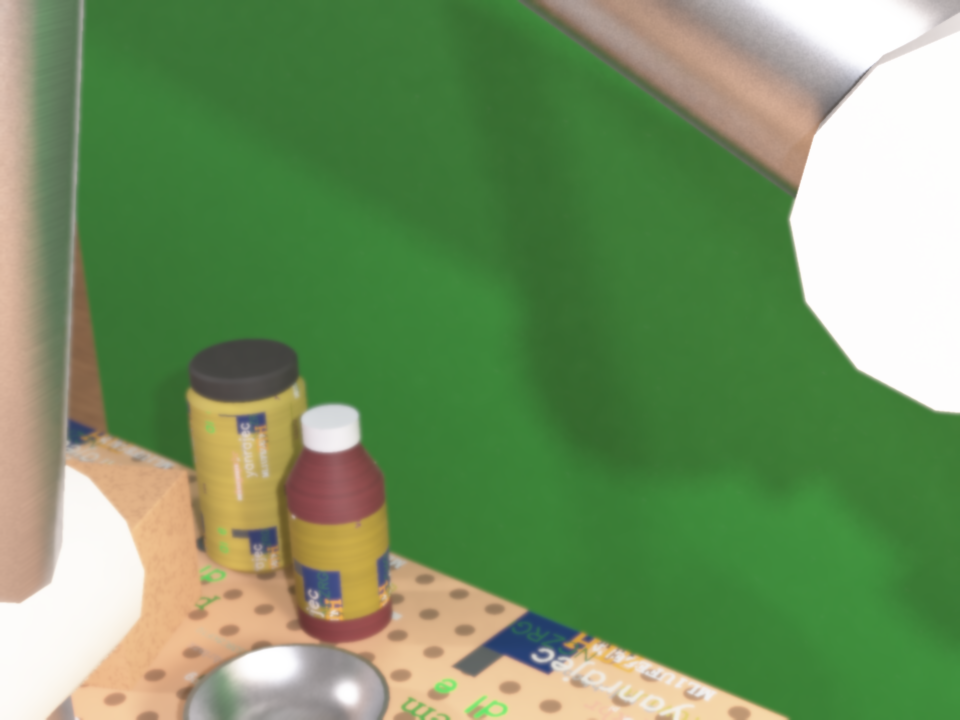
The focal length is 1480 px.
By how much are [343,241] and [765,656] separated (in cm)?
40.2

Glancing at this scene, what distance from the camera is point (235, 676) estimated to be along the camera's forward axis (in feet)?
2.46

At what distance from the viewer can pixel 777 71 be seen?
0.36 m

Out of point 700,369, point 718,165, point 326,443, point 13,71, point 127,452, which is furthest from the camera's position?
point 127,452

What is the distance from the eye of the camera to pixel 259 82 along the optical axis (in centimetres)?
104.5

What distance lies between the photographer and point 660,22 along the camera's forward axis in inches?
14.41

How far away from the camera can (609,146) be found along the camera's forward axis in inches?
34.19

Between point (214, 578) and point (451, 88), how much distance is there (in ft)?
1.10

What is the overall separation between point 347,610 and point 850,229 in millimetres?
493

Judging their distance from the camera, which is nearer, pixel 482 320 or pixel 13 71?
pixel 13 71

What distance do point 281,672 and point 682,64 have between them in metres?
0.48

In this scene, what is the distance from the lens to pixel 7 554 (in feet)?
1.64

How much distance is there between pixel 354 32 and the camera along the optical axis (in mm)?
970

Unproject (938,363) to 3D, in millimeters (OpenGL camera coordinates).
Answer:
(115, -1, -370)

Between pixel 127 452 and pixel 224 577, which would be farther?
pixel 127 452

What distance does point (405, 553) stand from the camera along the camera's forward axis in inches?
43.84

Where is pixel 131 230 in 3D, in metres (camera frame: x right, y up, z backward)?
(-0.283, 0.105, -1.203)

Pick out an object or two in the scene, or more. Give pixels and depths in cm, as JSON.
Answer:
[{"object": "jar", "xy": [246, 449], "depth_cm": 83.6}]
